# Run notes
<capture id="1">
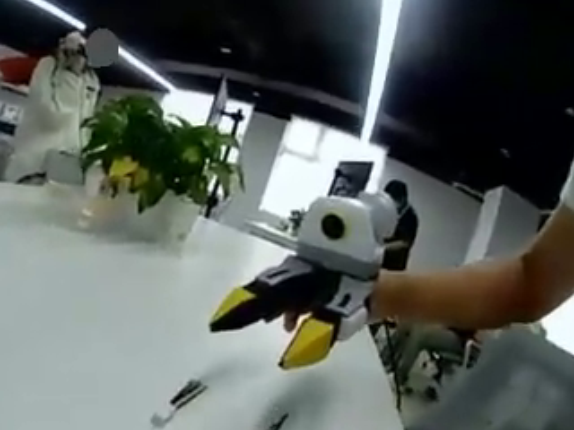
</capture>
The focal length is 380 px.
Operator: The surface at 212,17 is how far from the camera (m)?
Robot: 3.77
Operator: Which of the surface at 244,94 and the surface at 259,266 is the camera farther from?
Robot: surface at 244,94
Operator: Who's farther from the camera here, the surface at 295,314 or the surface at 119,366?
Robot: surface at 295,314
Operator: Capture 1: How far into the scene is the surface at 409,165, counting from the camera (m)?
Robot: 5.77
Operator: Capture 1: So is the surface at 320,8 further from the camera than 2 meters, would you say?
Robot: yes
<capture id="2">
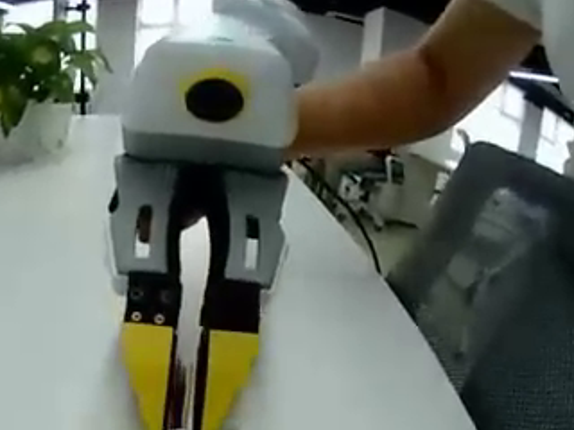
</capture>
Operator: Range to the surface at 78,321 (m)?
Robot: 0.20
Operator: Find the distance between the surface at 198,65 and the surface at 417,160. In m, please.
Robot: 3.58
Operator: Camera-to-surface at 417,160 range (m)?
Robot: 3.44
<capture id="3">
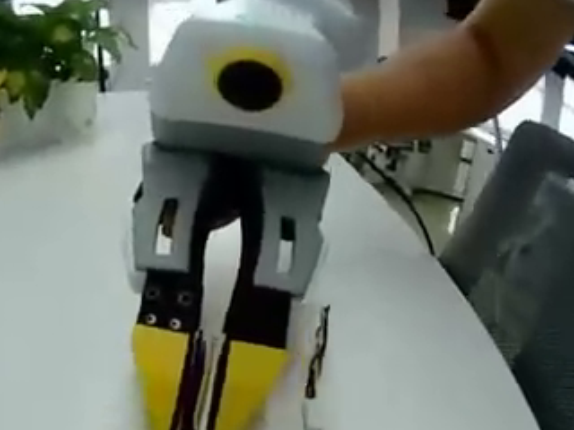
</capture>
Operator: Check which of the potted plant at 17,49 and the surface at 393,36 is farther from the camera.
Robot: surface at 393,36
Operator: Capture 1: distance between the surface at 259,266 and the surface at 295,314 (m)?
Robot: 0.69
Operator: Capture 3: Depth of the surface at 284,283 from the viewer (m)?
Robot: 0.14
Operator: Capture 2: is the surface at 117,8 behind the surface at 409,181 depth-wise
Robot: yes
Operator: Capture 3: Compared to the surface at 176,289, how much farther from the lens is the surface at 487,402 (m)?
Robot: 0.05
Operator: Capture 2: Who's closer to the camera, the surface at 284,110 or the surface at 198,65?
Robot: surface at 198,65
